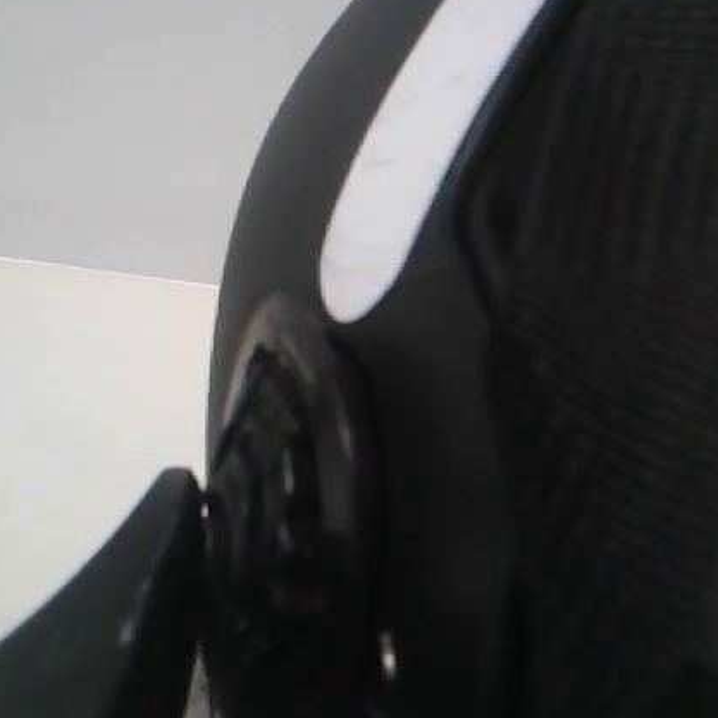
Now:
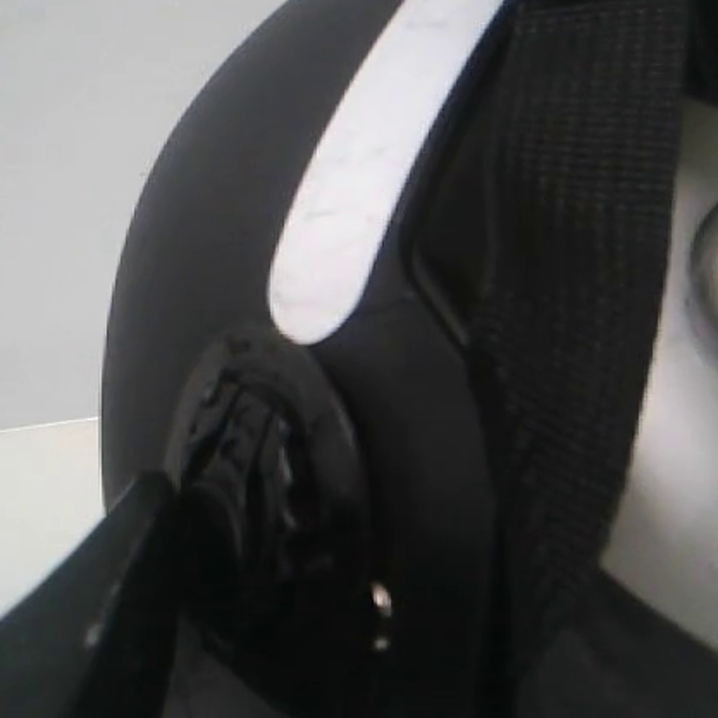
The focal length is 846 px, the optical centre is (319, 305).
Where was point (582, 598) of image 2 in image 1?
on the gripper
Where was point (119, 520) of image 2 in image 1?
on the gripper
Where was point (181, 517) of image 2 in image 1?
on the gripper
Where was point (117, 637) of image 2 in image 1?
on the gripper
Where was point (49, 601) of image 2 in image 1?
on the gripper
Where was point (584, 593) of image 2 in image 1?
on the gripper
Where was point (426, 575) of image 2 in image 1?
moved
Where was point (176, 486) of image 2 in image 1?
on the gripper
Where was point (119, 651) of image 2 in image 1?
on the gripper
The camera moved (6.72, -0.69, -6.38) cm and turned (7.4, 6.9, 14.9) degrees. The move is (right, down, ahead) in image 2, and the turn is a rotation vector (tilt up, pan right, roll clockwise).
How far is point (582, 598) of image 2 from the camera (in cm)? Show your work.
Same point in image 1: it moves with the camera, so can't triangulate
Estimated depth ≈ 8.1 cm
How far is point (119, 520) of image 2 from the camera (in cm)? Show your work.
Same point in image 1: it moves with the camera, so can't triangulate
Estimated depth ≈ 9.9 cm
